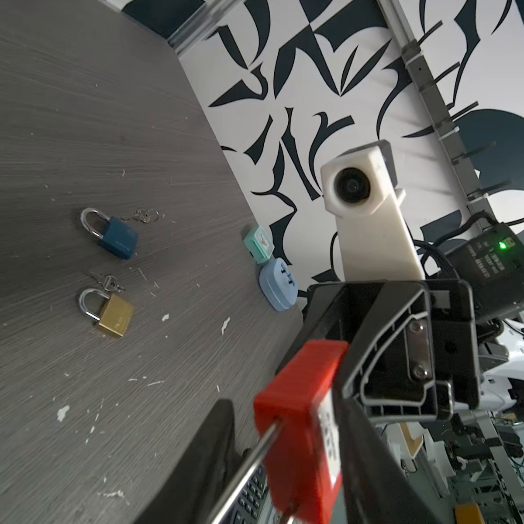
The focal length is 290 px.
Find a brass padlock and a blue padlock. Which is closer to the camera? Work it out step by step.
Brass padlock: pixel (115, 317), depth ≈ 29.6 cm
Blue padlock: pixel (118, 237), depth ≈ 33.1 cm
Comparison: 29.6 < 33.1
Closer to the camera: brass padlock
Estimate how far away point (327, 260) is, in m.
0.748
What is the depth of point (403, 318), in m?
0.143
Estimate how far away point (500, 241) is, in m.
0.208
